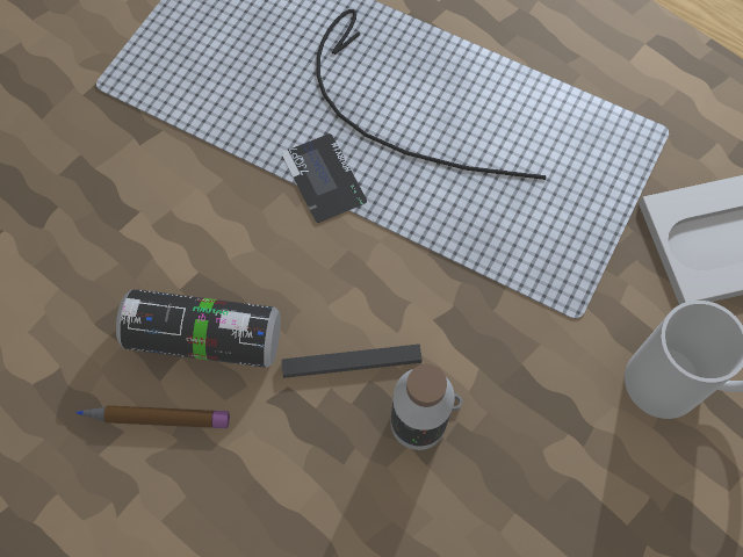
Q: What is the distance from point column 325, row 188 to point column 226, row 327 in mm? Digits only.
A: 186
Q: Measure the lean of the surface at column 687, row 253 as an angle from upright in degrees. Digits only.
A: 90
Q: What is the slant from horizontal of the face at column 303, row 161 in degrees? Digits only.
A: 0
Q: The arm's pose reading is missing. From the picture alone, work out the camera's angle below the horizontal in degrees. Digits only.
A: 67
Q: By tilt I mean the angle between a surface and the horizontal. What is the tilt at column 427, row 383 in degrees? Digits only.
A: 0
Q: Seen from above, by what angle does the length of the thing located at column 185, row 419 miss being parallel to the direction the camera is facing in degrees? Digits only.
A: 89
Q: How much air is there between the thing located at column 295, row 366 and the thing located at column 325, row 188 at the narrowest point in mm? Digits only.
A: 134
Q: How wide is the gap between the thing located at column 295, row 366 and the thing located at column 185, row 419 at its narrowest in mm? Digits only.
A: 56
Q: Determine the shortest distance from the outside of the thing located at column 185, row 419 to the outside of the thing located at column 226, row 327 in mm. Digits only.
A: 41
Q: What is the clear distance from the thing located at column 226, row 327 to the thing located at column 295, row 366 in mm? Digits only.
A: 6
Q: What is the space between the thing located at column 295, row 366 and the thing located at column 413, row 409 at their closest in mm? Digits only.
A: 29
